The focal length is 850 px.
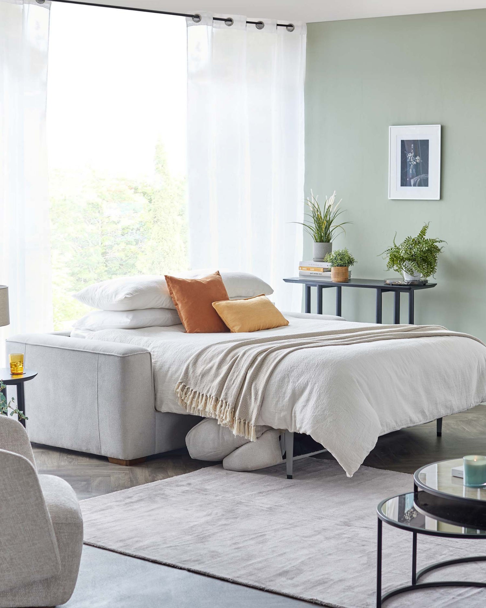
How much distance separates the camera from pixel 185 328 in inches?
198

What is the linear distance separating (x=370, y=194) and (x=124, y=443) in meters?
3.24

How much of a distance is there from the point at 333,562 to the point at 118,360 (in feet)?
5.75

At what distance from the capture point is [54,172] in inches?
364

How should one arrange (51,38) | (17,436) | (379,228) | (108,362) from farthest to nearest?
(51,38) → (379,228) → (108,362) → (17,436)

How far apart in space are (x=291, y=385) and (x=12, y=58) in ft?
9.46

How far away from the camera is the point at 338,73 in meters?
6.80

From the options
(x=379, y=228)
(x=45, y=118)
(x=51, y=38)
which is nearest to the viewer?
(x=45, y=118)

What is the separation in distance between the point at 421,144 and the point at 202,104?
66.2 inches

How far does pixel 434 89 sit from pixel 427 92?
0.06 meters

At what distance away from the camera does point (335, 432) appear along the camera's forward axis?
389 cm

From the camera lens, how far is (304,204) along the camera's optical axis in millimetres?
7098

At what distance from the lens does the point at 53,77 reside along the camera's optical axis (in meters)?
8.98

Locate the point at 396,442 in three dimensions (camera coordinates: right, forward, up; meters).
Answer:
(0.89, 4.96, -0.80)

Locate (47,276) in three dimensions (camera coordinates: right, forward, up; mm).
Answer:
(-1270, 5547, 181)

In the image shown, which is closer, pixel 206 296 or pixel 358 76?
pixel 206 296

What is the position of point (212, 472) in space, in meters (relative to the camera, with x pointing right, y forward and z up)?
(-0.15, 4.26, -0.84)

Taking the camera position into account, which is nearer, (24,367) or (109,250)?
(24,367)

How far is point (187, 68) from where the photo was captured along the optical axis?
21.1 feet

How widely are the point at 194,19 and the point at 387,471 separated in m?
3.77

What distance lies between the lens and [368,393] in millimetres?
4078

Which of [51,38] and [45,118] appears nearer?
[45,118]

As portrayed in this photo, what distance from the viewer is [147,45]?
30.8 ft
